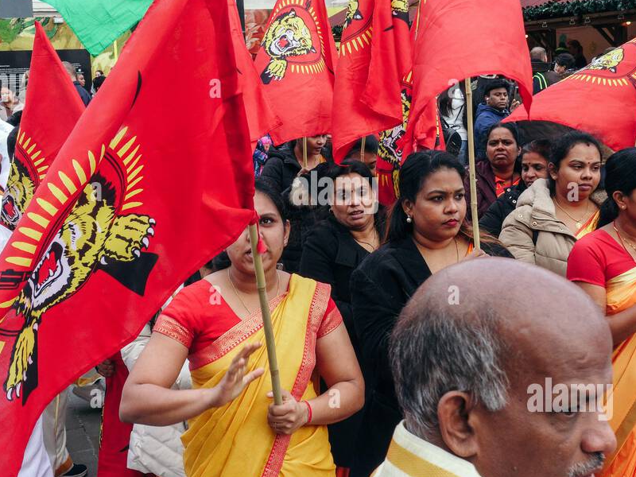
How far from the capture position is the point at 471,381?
136cm

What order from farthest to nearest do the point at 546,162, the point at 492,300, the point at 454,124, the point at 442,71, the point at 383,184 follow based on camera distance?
the point at 454,124, the point at 383,184, the point at 546,162, the point at 442,71, the point at 492,300

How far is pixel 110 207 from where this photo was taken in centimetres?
232

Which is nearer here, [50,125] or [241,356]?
[241,356]

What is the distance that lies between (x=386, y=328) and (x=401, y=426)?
170cm

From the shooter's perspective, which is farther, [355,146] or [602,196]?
[355,146]

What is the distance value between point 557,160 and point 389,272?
1275 millimetres

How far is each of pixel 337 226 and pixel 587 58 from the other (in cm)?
1302

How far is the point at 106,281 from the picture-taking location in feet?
7.58

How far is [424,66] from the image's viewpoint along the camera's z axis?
3.68 metres

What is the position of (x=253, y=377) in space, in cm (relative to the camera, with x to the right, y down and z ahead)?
(-19, 40, 258)

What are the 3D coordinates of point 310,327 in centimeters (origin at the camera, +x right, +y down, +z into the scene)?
(-2, 29, 287)

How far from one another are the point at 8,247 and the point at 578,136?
2805 millimetres

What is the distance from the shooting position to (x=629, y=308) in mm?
3198

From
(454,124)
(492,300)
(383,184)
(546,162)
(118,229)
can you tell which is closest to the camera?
(492,300)

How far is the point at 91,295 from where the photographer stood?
7.54ft

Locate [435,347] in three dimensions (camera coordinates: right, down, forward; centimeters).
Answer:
(19, 17, 140)

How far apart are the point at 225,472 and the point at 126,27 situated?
4.22m

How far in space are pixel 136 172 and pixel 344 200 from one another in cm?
181

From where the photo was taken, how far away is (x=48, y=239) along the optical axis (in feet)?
7.16

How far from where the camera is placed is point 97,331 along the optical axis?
89.9 inches

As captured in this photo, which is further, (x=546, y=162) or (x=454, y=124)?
(x=454, y=124)

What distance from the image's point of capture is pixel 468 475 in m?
1.33
